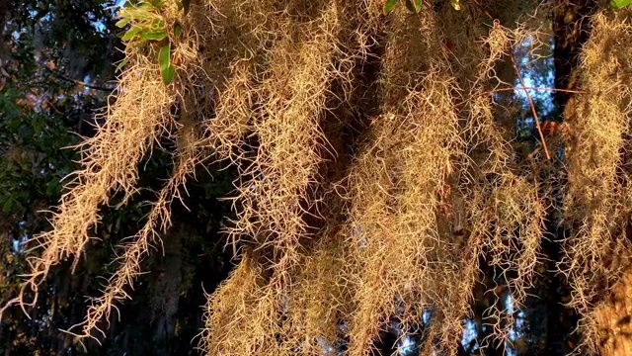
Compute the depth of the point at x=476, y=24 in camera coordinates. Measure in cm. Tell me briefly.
In camera coordinates, the point at x=476, y=24 has a depth of 170.1 cm.
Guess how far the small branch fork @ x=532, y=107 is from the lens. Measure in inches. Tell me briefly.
The z-distance from the camera to the small branch fork @ x=532, y=107 is 64.7 in.
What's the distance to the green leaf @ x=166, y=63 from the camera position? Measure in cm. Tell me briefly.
Along the camera's viewing axis, the green leaf @ x=166, y=63 is 151.5 cm out.
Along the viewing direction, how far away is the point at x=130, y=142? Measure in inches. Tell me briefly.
From where the picture was taken, the point at x=130, y=142 is about 59.5 in away.
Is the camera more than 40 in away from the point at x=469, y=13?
yes
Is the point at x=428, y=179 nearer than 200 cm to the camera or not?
yes
